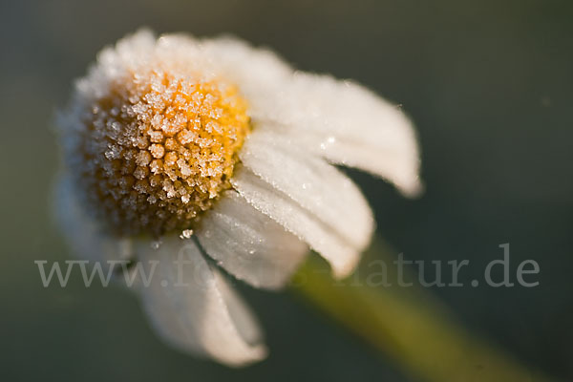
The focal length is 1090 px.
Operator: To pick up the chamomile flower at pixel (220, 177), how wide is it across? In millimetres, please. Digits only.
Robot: 15
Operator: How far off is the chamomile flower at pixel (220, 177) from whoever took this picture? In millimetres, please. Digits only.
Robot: 43
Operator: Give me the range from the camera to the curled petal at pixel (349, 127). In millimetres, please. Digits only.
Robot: 47
